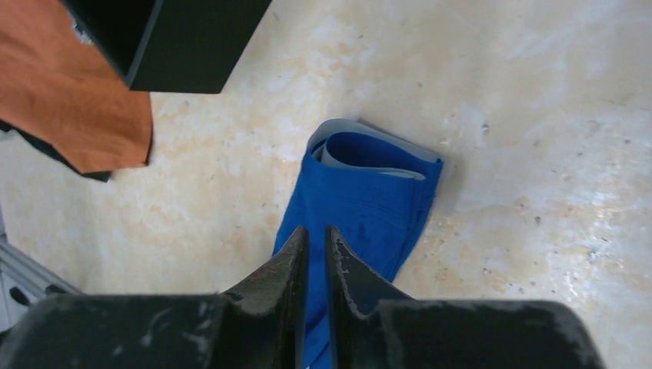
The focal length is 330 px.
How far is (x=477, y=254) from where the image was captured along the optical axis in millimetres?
196

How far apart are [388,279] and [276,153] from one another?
123 mm

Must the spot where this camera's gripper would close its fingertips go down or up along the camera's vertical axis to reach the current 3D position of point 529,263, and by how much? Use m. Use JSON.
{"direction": "down", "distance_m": 0.022}

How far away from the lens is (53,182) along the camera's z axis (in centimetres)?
45.5

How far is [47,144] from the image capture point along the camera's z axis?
1.197 feet

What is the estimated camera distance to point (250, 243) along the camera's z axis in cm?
28.8

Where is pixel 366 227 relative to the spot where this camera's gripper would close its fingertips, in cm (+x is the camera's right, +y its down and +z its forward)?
(2.8, 0.4, 5.2)

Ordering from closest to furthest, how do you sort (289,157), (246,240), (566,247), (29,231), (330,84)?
1. (566,247)
2. (330,84)
3. (289,157)
4. (246,240)
5. (29,231)

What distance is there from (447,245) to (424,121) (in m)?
0.08

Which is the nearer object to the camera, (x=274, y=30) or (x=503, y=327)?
(x=503, y=327)

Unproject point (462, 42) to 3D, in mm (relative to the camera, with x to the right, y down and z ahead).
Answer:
(73, -78, 178)

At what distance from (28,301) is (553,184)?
80.2 centimetres

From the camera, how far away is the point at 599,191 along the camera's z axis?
0.531 ft

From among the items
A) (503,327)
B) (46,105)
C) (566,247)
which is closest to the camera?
(503,327)

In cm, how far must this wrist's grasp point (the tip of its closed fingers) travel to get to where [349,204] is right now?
5.3

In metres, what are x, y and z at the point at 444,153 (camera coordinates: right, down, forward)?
(0.069, -0.019, 0.194)

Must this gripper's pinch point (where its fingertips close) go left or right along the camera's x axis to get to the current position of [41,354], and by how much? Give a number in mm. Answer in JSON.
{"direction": "left", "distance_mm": 22}

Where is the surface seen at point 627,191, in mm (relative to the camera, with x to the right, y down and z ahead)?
(143, 2, 157)

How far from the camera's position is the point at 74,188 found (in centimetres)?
42.8

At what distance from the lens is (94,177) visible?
14.46 inches

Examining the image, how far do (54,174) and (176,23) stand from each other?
15.34 inches

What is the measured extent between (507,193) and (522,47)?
7.6cm

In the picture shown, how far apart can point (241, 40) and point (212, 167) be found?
0.11m

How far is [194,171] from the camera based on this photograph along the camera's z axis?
304mm

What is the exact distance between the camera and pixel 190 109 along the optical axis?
0.956ft

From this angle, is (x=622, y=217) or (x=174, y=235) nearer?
(x=622, y=217)

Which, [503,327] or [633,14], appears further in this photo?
[633,14]
